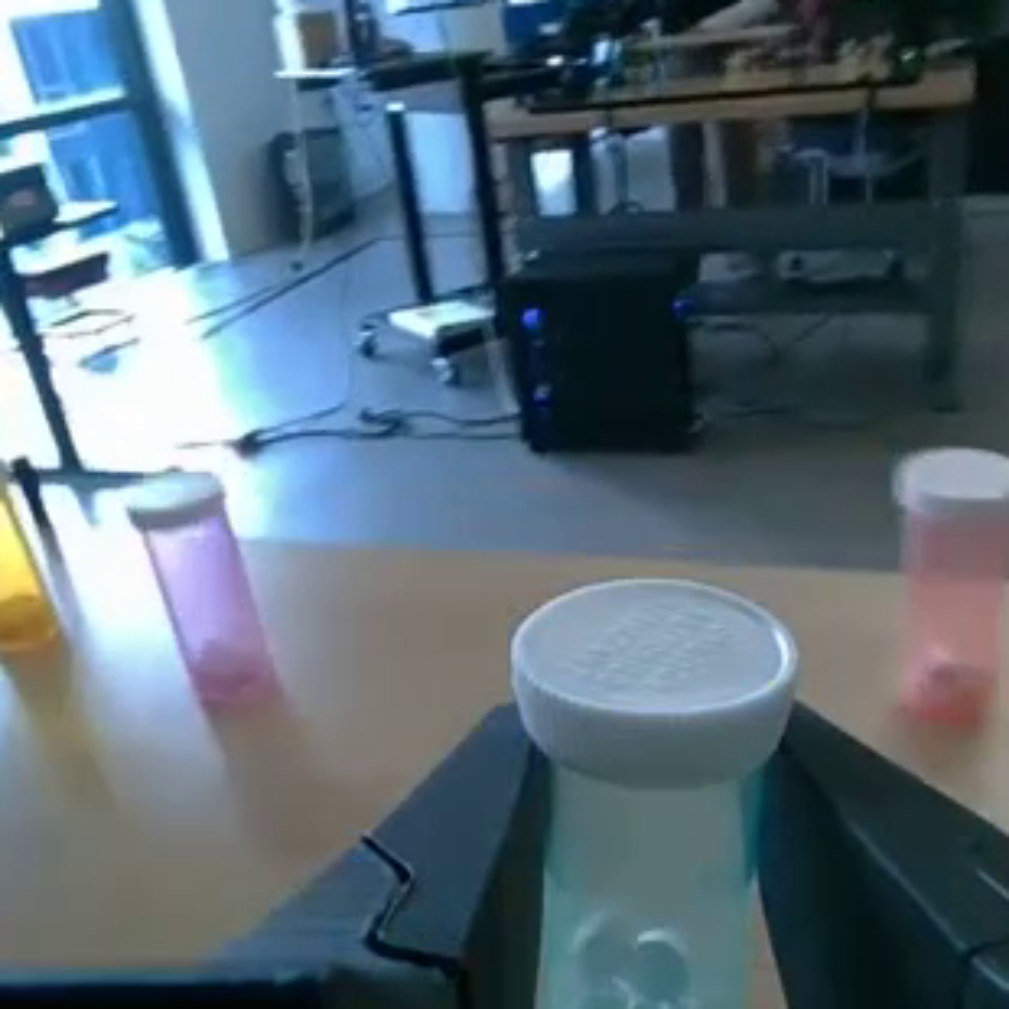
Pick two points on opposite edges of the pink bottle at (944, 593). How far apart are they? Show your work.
True size ≈ 6.4 cm
Opposite edges: (923, 716), (969, 449)
Size in pixels = √((969 − 923)² + (716 − 449)²) = 271 px
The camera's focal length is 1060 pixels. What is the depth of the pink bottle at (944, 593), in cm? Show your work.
Depth = focal length × true size / size in pixels = 1060 × 6.4 / 271 = 25.0 cm
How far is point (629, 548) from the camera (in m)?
2.469
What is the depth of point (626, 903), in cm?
9.8
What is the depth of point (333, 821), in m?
0.250
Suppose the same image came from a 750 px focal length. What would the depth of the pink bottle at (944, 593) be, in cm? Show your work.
Depth = focal length × true size / size in pixels = 750 × 6.4 / 271 = 17.7 cm
